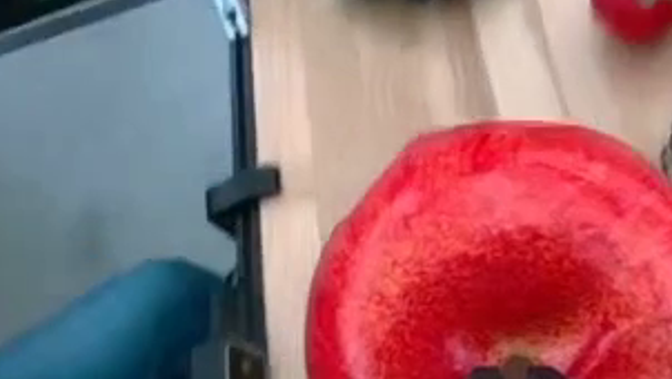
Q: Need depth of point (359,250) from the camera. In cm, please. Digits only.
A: 12.0
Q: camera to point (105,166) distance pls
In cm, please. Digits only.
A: 182.0
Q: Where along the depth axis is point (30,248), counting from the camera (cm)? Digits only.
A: 178.5
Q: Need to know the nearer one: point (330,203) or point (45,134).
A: point (330,203)
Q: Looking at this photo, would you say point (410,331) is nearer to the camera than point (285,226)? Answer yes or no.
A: yes
